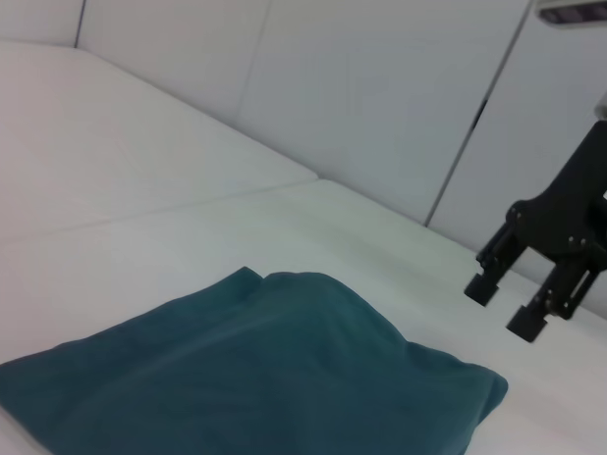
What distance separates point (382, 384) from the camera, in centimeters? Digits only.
47.0
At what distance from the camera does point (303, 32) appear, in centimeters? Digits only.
94.5
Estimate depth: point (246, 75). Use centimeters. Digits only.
101.3
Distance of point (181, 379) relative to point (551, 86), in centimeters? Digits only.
62.2
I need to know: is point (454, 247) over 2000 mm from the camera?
No
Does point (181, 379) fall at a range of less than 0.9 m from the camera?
Yes
